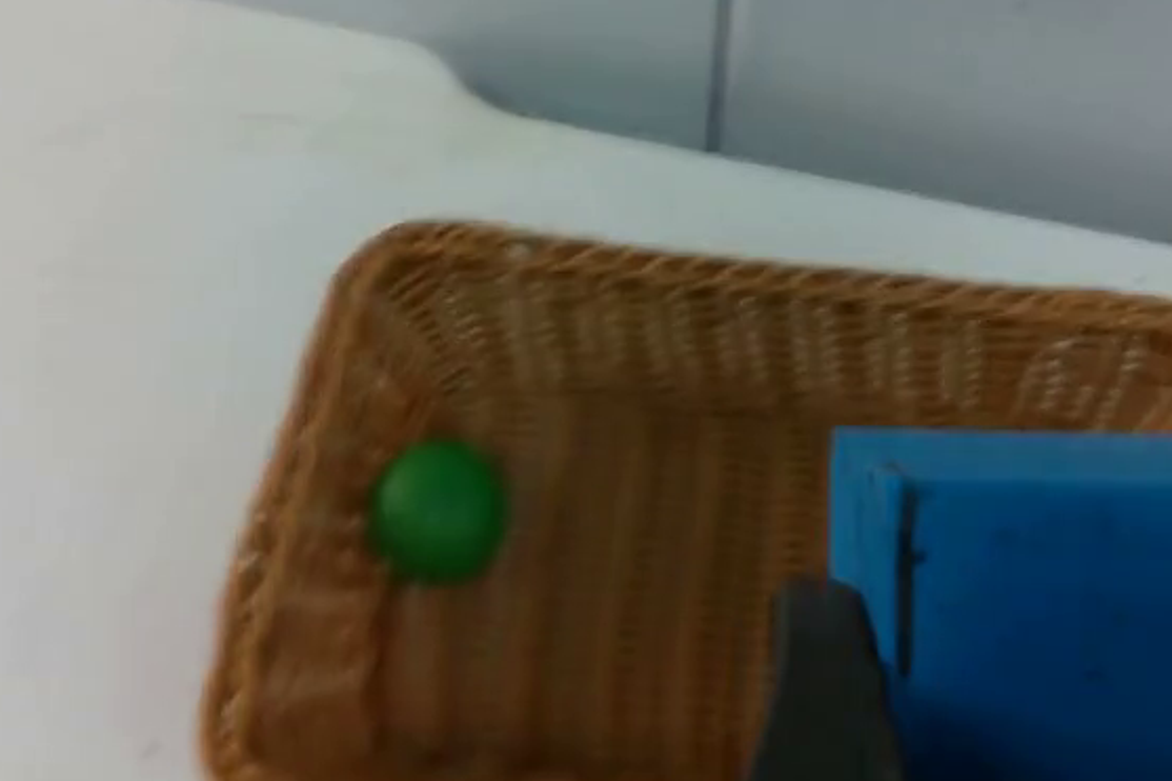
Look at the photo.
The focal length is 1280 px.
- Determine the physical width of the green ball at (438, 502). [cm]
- 4.0 cm
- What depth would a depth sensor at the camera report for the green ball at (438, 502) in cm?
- 38.7 cm
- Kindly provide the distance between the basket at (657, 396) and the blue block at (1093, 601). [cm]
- 34.4 cm
